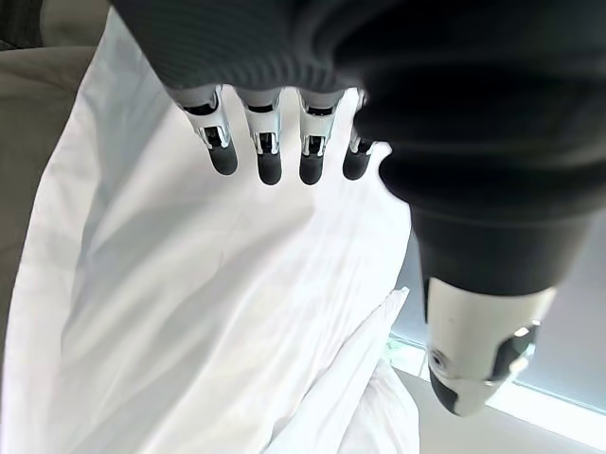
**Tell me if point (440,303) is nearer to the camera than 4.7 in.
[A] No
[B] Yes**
B

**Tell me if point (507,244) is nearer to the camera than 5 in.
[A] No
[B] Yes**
B

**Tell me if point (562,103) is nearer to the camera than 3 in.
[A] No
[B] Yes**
B

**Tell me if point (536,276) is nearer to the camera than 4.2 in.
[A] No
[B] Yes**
B

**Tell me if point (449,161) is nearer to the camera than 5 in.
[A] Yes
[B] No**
A

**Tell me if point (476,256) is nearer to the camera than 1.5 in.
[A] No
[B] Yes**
A

